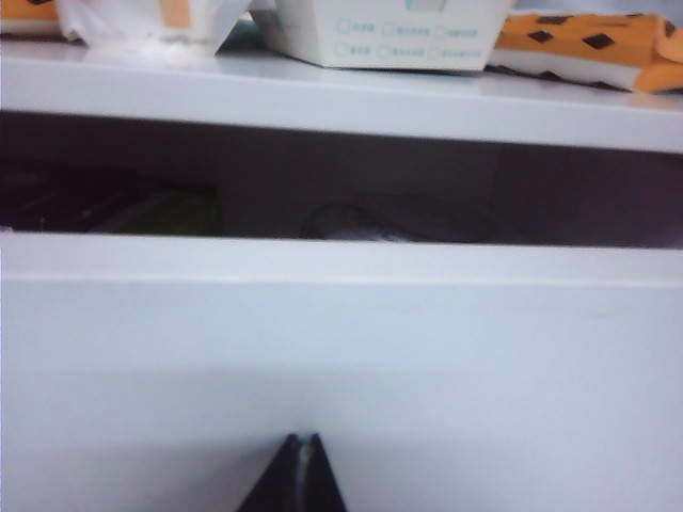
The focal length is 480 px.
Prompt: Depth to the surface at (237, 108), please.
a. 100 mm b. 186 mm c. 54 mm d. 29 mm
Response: b. 186 mm

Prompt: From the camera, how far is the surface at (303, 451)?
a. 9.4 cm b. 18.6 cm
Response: a. 9.4 cm

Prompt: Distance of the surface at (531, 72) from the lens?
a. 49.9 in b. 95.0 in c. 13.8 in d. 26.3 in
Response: c. 13.8 in

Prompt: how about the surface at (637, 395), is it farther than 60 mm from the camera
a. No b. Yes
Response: b. Yes

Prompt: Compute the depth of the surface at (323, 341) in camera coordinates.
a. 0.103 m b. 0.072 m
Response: a. 0.103 m

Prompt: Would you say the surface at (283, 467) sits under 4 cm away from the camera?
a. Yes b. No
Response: b. No

